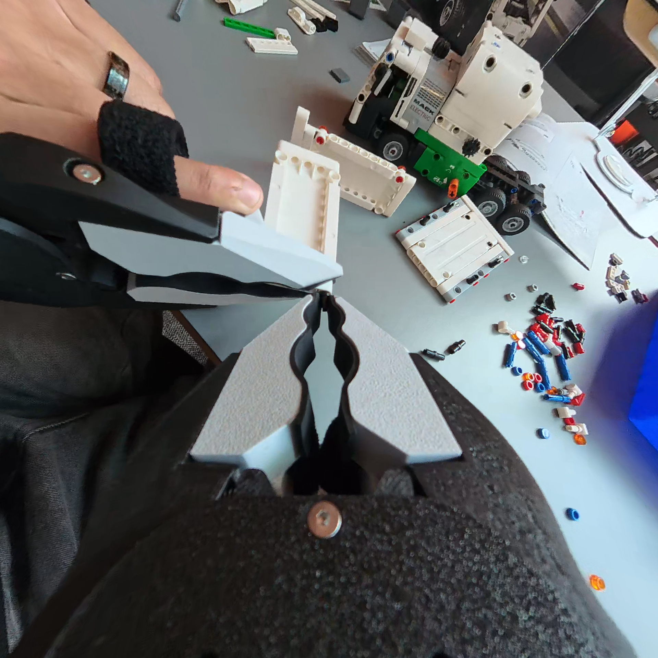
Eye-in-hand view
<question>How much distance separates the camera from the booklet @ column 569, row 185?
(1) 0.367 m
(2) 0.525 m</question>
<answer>1</answer>
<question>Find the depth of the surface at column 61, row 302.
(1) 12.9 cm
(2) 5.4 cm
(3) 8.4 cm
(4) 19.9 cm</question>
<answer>1</answer>
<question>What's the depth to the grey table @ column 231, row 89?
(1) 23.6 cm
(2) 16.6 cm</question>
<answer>1</answer>
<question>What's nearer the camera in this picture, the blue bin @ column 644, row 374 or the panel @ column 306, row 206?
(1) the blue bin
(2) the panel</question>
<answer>2</answer>
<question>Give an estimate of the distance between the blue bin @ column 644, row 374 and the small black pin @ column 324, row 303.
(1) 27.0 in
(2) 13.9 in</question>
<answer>2</answer>
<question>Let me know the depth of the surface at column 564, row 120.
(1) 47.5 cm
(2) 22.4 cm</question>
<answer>1</answer>
